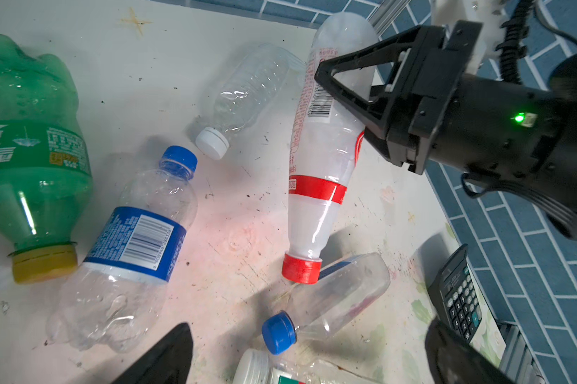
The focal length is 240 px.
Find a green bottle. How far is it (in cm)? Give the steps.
Position in the image: (34, 178)
Edge pixels: (34, 58), (34, 282)
Size in the image = 282 - 58 = 224 px
Physical size ≈ 15.4 cm
Distance = focal length · physical size / size in the image = 240 · 15.4 / 224 = 16.5 cm
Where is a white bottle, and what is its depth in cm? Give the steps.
Position in the image: (327, 135)
Edge pixels: (299, 282), (350, 12)
Size in the image = √((350 - 299)² + (282 - 12)²) = 275 px
Physical size ≈ 21.1 cm
Distance = focal length · physical size / size in the image = 240 · 21.1 / 275 = 18.4 cm
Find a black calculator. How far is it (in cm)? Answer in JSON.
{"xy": [452, 293], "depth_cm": 41.2}
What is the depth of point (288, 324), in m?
0.23
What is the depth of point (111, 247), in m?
0.17
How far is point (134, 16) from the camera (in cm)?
28.6
